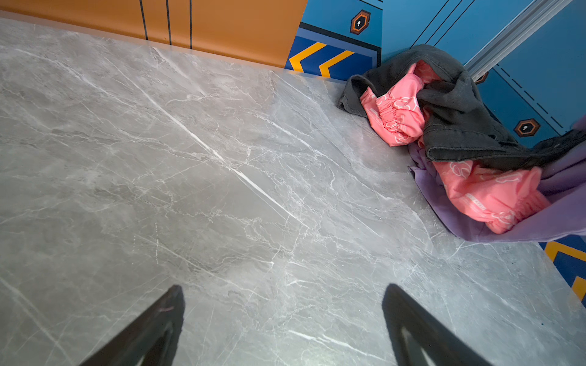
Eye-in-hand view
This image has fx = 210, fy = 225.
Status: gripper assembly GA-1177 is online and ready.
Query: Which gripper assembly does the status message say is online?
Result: The status message says gripper assembly GA-1177 is online.
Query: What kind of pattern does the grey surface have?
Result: It has a marble-like pattern of thin, pale veins.
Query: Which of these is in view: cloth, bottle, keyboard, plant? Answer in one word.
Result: Cloth
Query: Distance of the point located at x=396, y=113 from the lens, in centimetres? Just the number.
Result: 42.5
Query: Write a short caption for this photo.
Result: Crumpled fabrics on a marbled surface
